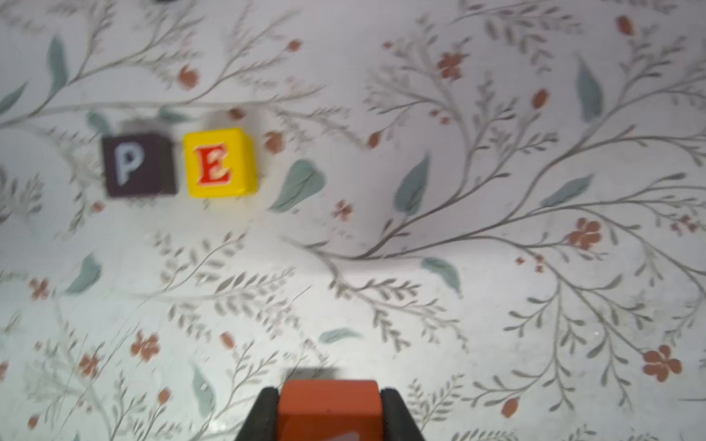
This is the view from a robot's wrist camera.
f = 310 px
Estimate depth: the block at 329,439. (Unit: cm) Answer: 7.7 centimeters
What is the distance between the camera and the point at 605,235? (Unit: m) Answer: 0.168 meters
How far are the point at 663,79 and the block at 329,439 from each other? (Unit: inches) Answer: 8.5 inches
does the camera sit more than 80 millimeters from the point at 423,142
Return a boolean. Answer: True
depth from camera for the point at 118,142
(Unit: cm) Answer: 14.5 centimeters
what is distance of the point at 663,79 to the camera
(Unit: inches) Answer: 6.6 inches
